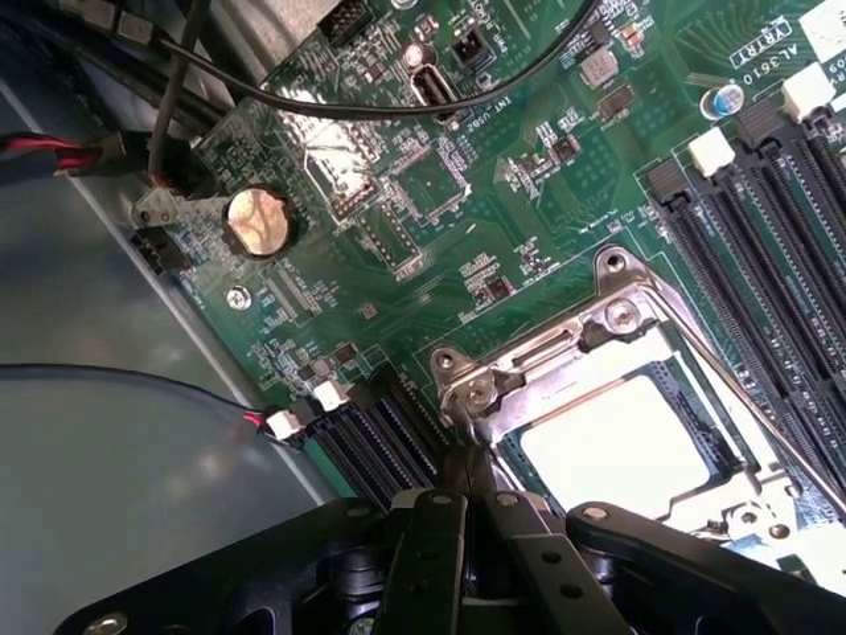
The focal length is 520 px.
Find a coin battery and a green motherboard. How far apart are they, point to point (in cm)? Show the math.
Coin battery: pixel (255, 222), depth ~ 15.6 cm
Green motherboard: pixel (438, 172), depth ~ 14.4 cm
Gap across the image ~ 5.5 cm
Depth gap = 15.6 - 14.4 = 1.2 cm
Straight-line distance = sqrt(gap across the image**2 + depth gap**2) = sqrt(5.5**2 + 1.2**2) = 5.6 cm
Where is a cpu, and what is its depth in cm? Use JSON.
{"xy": [616, 443], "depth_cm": 14.8}
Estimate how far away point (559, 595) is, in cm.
7.4
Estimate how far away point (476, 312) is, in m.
0.15
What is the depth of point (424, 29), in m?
0.13
